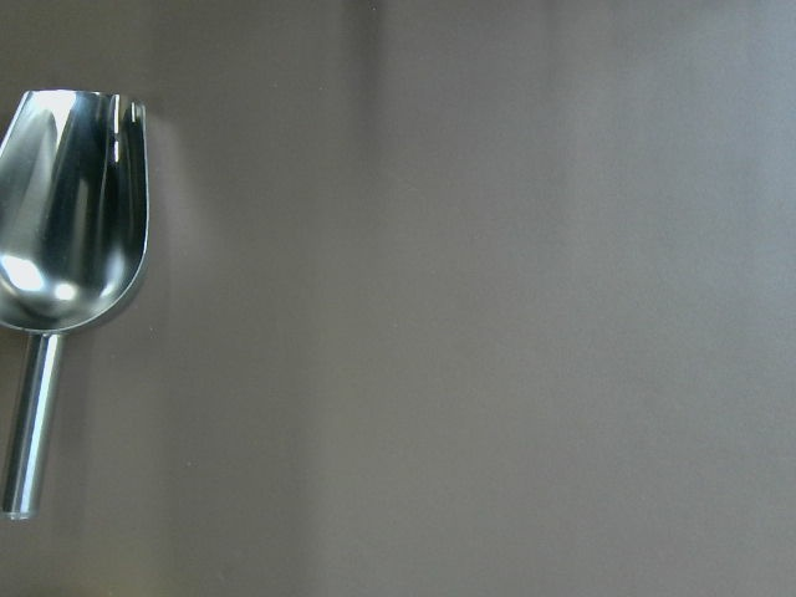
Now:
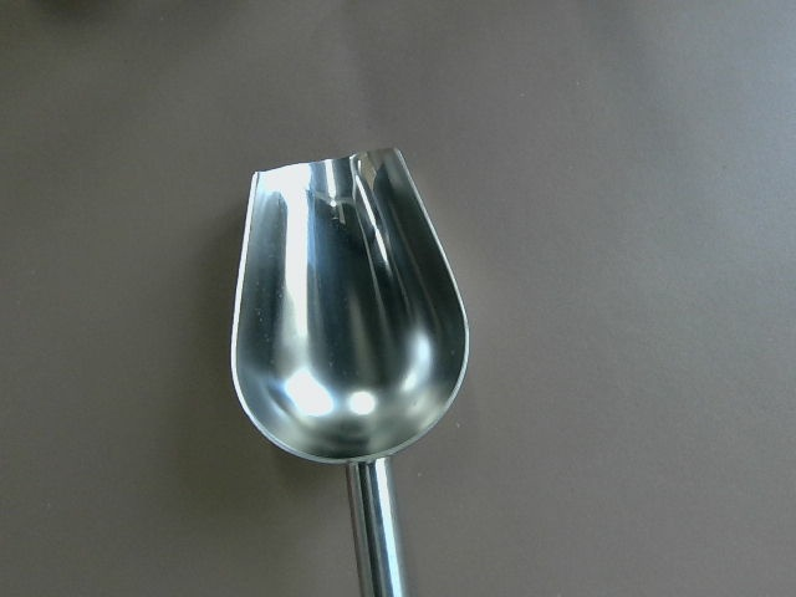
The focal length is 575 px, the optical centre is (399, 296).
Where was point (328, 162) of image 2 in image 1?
[94, 95]
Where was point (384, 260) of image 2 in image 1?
[117, 188]
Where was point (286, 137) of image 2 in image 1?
[74, 63]
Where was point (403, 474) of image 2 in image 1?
[100, 354]
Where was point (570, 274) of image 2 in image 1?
[267, 237]
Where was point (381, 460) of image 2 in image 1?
[55, 336]
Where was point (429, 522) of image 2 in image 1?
[111, 393]
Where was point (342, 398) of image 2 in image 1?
[51, 284]
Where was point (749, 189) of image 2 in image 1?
[420, 209]
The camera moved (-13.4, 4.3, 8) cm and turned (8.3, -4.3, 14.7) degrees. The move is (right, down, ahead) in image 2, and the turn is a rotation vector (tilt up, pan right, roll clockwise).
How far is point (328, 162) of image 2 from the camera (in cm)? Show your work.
Match in image 1: (94, 95)
Lens distortion: small
Corrected for the turn = (94, 95) rotated by (-8.3, 4.3, -14.7) degrees = (127, 261)
Parallax in x = 127 - 328 = -201 px
Pixels from centre = 127 - 399 = -272 px
Depth = (focal length · move right - pixels from centre · move ahead) / parallax = (575 · (-13.4) - (-272) · 8) / (-201) = (-7705 - (-2176)) / (-201) = -5529 / (-201) = 27.5 cm
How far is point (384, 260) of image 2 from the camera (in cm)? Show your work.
Match in image 1: (117, 188)
Lens distortion: small
Corrected for the turn = (117, 188) rotated by (-8.3, 4.3, -14.7) degrees = (163, 340)
Parallax in x = 163 - 384 = -221 px
Pixels from centre = 163 - 399 = -236 px
Depth = (focal length · move right - pixels from centre · move ahead) / parallax = (575 · (-13.4) - (-236) · 8) / (-221) = (-7705 - (-1888)) / (-221) = -5817 / (-221) = 26.3 cm
